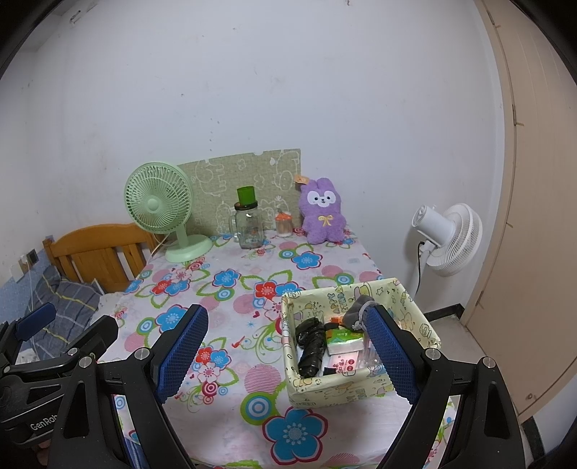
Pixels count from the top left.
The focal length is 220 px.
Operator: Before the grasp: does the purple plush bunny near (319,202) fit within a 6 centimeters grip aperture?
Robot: nope
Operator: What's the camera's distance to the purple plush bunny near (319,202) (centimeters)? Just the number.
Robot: 67.4
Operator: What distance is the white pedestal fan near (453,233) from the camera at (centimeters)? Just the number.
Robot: 62.3
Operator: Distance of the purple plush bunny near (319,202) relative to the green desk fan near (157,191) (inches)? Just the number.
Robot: 18.7
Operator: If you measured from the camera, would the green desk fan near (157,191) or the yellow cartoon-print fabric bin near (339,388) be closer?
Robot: yellow cartoon-print fabric bin
